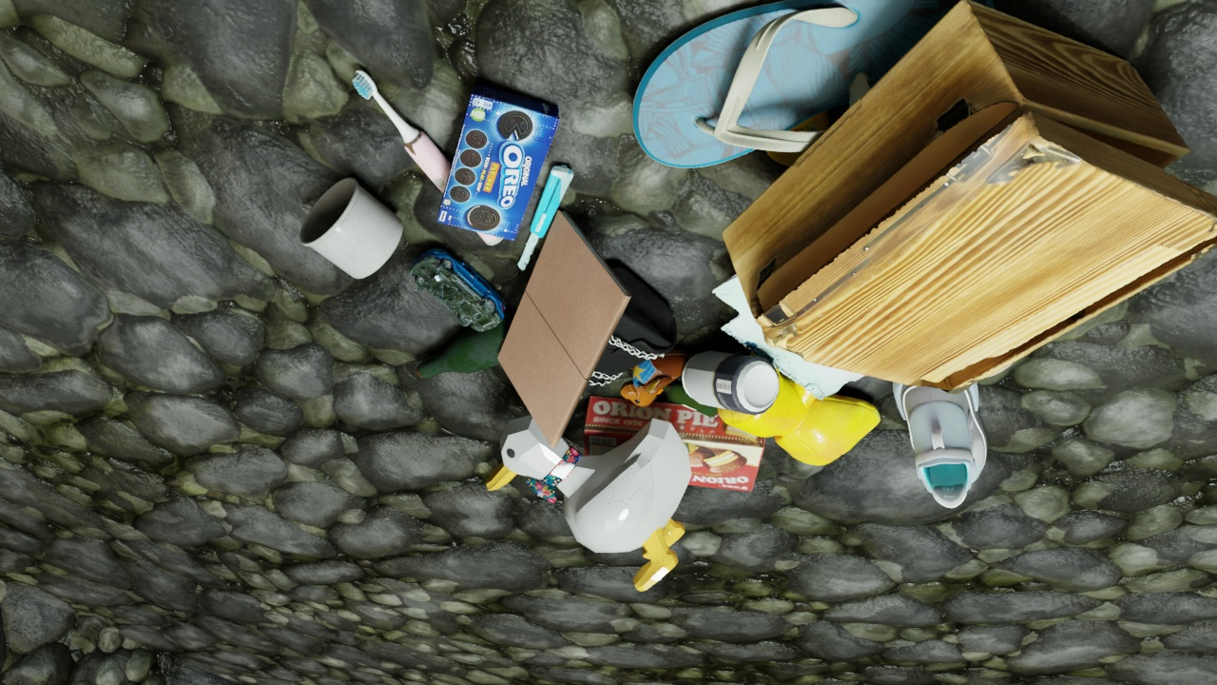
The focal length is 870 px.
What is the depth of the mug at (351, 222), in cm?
91.1
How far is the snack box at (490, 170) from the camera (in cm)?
82.6
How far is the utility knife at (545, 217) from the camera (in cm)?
90.9
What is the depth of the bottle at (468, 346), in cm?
107.6
